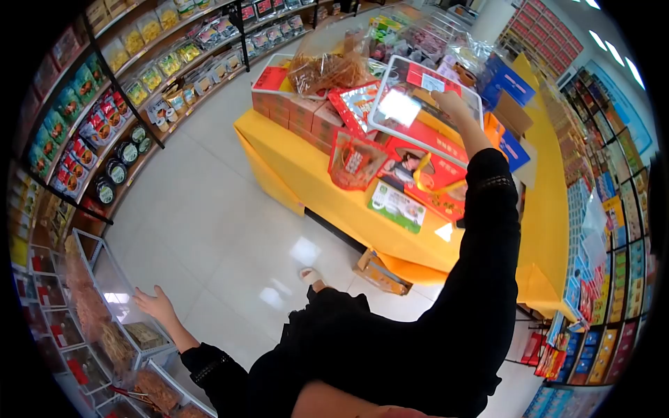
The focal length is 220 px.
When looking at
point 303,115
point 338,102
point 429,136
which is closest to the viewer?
point 429,136

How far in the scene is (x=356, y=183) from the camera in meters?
0.724

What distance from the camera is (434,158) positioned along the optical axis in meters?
0.577

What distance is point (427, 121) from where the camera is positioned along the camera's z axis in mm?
564

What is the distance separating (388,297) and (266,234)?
2.845ft

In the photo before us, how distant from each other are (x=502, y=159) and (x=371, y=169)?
41.8 centimetres

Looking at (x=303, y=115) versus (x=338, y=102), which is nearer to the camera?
(x=338, y=102)

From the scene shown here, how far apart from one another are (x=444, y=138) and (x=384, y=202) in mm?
307

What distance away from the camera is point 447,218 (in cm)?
76.0

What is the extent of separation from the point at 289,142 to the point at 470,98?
909 mm

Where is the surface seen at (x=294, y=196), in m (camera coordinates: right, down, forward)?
(-0.225, -0.048, 1.150)

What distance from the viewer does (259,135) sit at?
0.808m

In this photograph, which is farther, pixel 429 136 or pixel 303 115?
pixel 303 115

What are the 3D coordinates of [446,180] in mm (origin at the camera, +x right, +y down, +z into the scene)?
(353, -79, 622)

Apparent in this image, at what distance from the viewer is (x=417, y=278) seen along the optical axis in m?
1.049

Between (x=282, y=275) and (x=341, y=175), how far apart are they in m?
0.856

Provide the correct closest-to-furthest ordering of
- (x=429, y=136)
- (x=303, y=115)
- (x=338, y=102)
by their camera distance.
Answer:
(x=429, y=136), (x=338, y=102), (x=303, y=115)

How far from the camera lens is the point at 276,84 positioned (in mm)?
665

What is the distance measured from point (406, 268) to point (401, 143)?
27.75 inches

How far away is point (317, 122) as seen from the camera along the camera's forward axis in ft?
2.289

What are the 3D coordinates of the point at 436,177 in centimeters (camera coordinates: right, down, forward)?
(32.0, -8.7, 63.3)

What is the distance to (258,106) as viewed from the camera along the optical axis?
2.591ft
